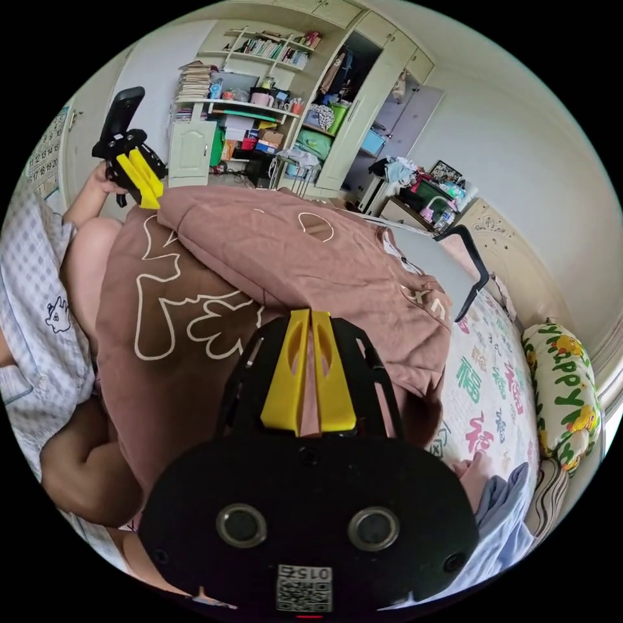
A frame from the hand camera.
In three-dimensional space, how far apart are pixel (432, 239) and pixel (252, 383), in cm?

139.8 centimetres

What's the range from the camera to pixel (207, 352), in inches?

The depth is 6.1 inches.

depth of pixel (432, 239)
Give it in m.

Depth: 1.042 metres.

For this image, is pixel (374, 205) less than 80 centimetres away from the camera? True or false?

False.

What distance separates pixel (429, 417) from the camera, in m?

Maybe 0.189 metres.

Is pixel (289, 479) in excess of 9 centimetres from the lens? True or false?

False.

